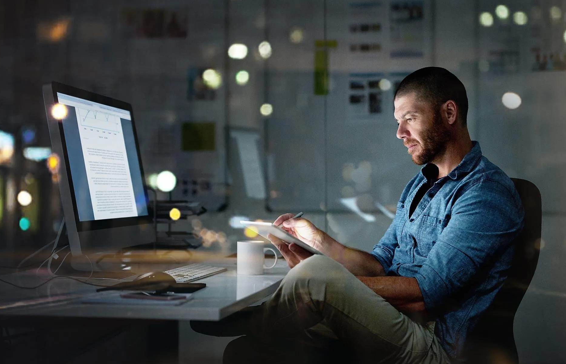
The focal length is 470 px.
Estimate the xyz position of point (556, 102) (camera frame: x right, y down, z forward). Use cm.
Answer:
(132, -38, 228)

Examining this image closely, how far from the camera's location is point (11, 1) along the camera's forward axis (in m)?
2.53

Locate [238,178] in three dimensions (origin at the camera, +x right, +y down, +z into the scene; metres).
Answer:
(-0.22, -0.02, 2.41)

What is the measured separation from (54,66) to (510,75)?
7.64 ft

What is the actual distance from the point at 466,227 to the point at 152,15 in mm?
1983

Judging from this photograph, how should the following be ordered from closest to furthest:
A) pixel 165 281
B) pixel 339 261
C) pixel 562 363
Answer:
pixel 165 281 → pixel 339 261 → pixel 562 363

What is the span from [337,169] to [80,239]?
1.40 metres

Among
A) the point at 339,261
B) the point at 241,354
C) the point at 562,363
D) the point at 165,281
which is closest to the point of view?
the point at 165,281

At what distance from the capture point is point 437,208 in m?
1.39

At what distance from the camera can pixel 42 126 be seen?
8.26ft

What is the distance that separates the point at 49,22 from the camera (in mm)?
2528

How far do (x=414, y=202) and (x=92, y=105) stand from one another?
1069mm

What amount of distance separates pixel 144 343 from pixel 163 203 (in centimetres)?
58

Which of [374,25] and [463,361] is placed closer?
[463,361]

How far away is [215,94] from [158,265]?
110 cm

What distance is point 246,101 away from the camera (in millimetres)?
2409

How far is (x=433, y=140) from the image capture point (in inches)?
59.3

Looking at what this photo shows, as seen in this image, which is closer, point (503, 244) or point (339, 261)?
point (503, 244)

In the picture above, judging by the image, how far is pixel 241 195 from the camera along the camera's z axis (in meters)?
2.40

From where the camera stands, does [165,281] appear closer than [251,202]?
Yes

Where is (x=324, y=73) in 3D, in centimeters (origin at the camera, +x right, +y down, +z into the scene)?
(21, -55, 238)

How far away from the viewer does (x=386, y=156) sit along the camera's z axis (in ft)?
7.72

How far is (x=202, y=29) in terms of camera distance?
2.45 m
